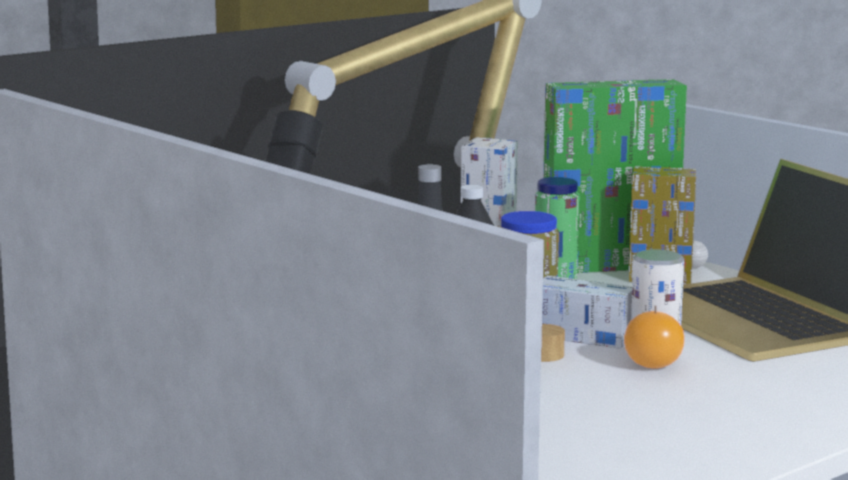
The image puts the box at pixel (587, 310) at a depth of 2.25m.
The image puts the can at pixel (657, 283) at a depth of 2.21m.
The image puts the spot at pixel (315, 362) at a depth of 1.76m.
The image puts the spot at pixel (651, 241) at a depth of 2.53m.
The image puts the spot at pixel (522, 199) at a depth of 5.81m.
The image puts the spot at pixel (334, 13) at a depth of 4.27m.
The spot at pixel (817, 335) has a depth from the camera of 2.26m.
